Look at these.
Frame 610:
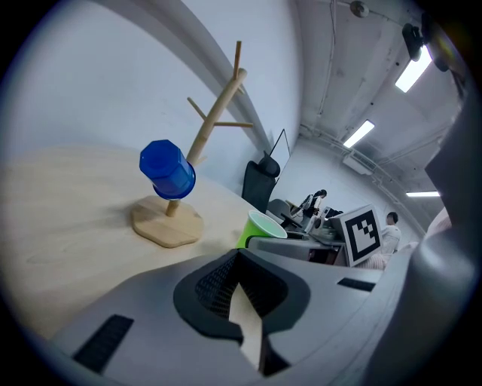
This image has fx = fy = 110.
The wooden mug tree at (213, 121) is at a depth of 18 centimeters.
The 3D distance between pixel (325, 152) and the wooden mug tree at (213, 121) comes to 461 centimeters.
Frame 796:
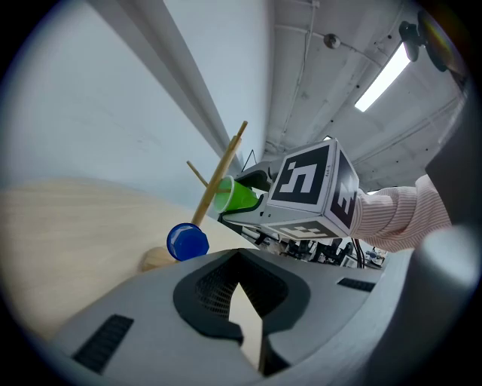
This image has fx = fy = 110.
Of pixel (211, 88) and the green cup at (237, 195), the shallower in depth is the green cup at (237, 195).
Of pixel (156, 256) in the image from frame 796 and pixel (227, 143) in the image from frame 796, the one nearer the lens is pixel (156, 256) in the image from frame 796.
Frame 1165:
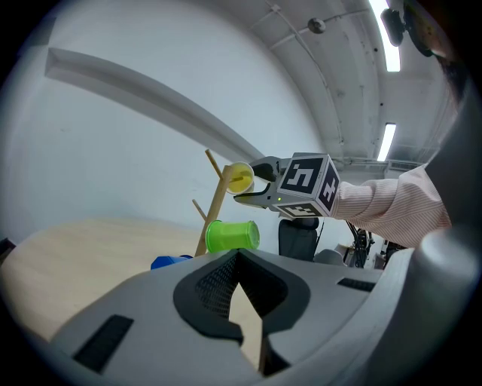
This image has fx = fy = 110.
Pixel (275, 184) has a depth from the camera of 21 centimeters.
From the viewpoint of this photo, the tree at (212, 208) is 22 centimeters away.
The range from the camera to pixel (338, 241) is 243 centimeters.
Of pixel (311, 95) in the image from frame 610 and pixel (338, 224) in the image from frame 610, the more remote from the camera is pixel (311, 95) in the image from frame 610.
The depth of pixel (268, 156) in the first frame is 99 centimeters.
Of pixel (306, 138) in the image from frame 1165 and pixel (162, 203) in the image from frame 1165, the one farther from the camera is pixel (306, 138) in the image from frame 1165.
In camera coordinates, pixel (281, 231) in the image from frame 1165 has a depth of 76 centimeters.
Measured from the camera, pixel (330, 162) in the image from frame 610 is 327 centimeters away.
